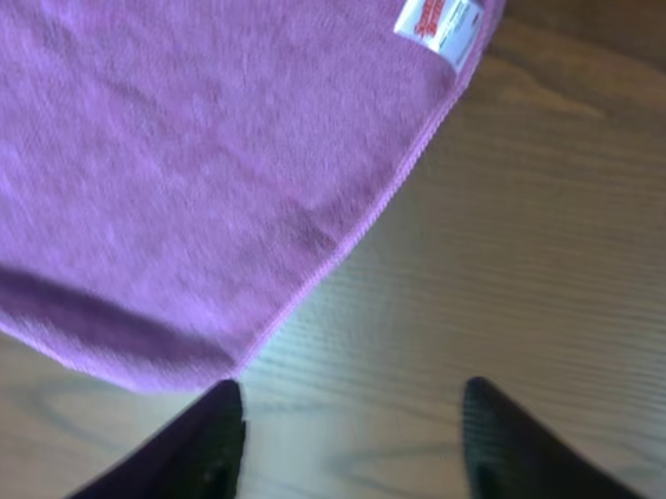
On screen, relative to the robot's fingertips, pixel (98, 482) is lower.
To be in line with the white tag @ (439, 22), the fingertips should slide 0.034 m to the right.
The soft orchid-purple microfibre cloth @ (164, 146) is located 0.153 m from the end effector's fingertips.
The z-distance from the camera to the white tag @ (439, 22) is 0.168 m.
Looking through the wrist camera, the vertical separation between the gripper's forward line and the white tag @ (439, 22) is 0.078 m up.
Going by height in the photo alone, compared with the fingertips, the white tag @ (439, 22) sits higher.
